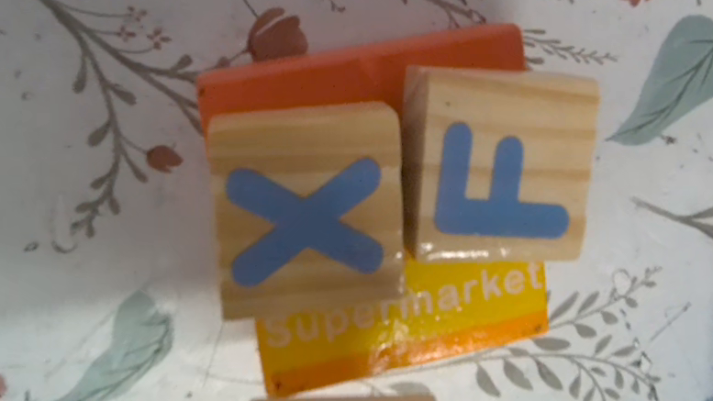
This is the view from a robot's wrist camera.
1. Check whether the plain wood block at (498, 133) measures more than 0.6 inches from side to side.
yes
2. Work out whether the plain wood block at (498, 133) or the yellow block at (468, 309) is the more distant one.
the yellow block
